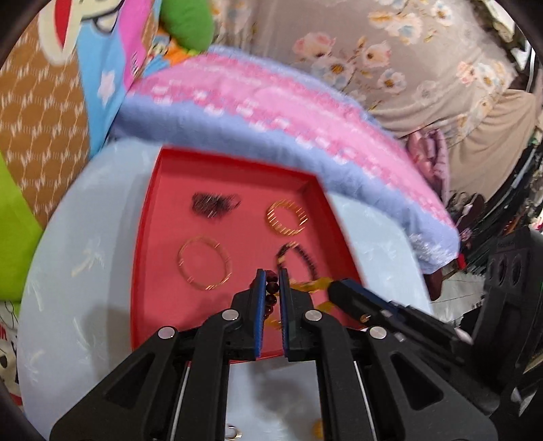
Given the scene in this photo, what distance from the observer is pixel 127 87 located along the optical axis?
0.269 m

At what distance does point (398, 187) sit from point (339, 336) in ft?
2.001

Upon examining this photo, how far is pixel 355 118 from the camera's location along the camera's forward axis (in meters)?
0.829

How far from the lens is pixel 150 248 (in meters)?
0.197

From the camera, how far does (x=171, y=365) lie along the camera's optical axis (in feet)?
0.178

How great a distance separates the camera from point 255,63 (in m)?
0.740

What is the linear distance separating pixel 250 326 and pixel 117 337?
0.156m

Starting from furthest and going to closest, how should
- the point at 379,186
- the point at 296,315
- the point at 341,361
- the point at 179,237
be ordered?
the point at 379,186 > the point at 179,237 > the point at 296,315 > the point at 341,361

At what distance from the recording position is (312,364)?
7.42 inches

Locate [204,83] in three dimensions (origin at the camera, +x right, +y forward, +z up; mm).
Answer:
(-164, 415, 338)

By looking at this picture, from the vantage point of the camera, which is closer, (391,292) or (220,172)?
(220,172)

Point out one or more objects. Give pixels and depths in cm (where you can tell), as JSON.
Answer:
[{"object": "floral fabric", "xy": [407, 51]}, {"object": "dark red bead bracelet", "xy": [272, 292]}, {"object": "thin gold bangle", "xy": [204, 263]}, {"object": "red tray", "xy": [149, 237], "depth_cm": 20.3}, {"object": "yellow bead bracelet", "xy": [312, 285]}, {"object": "gold link bracelet", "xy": [287, 217]}]

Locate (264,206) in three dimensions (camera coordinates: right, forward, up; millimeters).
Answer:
(-10, 302, 21)

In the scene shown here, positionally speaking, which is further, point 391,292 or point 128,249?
point 391,292

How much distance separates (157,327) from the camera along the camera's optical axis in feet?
0.505

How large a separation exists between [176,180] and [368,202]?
41.5 centimetres

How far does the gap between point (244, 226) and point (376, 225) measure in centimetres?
29.3

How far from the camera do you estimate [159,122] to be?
30.4 centimetres
